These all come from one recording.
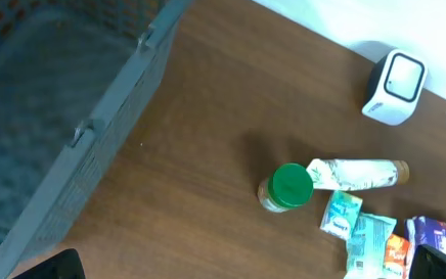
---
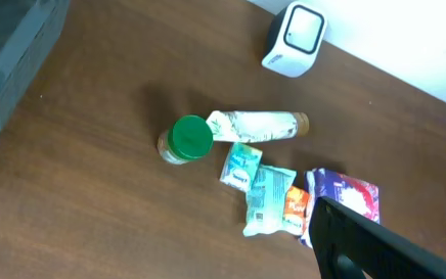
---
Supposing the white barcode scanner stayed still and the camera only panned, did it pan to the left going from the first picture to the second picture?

no

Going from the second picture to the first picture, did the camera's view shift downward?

no

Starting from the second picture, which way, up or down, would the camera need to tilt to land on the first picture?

up

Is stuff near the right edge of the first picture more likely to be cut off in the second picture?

no

